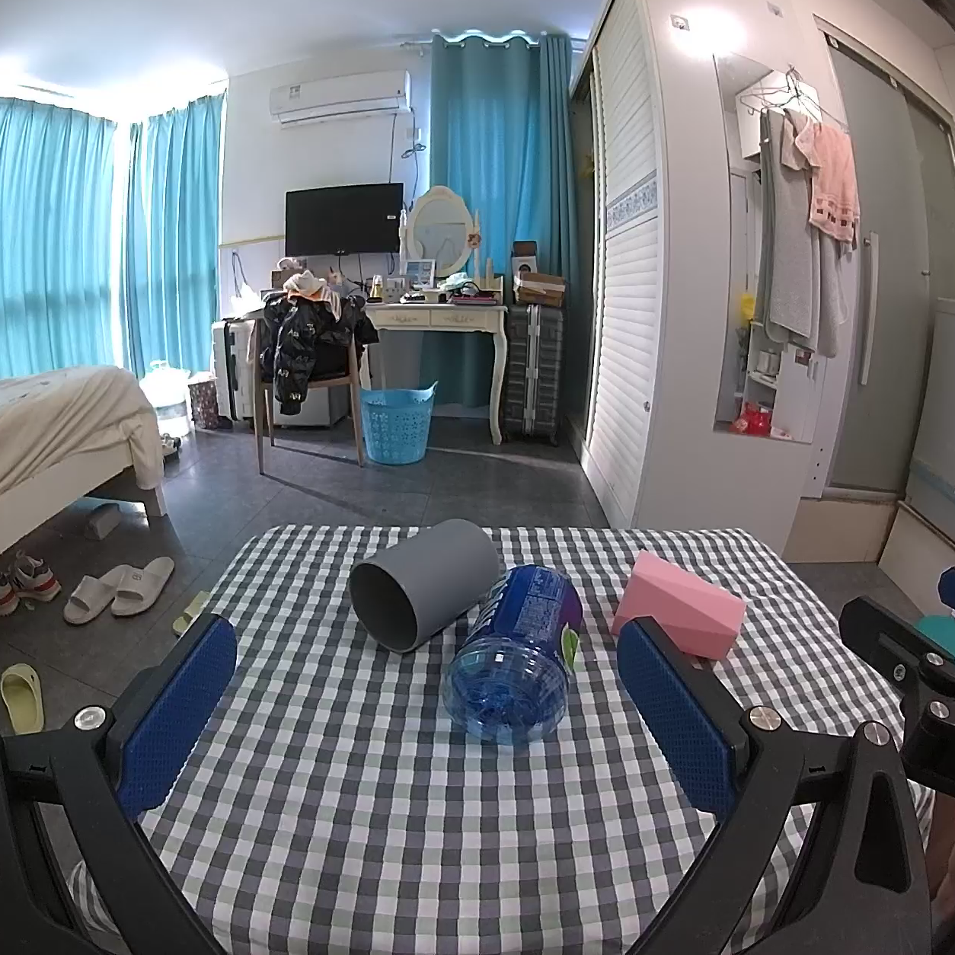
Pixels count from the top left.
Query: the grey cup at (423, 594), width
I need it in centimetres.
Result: 7.0 centimetres
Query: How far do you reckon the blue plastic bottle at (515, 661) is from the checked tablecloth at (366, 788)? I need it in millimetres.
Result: 108 millimetres
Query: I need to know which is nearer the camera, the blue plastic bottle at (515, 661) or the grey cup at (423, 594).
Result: The blue plastic bottle
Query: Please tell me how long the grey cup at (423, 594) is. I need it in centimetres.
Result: 11.8 centimetres
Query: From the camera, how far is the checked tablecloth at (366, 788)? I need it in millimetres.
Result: 215 millimetres
